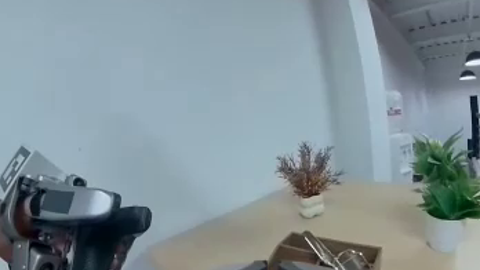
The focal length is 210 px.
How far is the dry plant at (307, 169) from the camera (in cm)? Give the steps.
Physical size: about 18.6 cm
Edges: (285, 181), (332, 156)
Apparent size = sqrt((332 - 285)^2 + (181 - 156)^2) = 53 px
Distance = focal length * physical size / apparent size = 210 * 18.6 / 53 = 73.7 cm
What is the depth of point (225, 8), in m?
0.909
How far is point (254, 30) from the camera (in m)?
1.038
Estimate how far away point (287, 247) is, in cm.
39.2
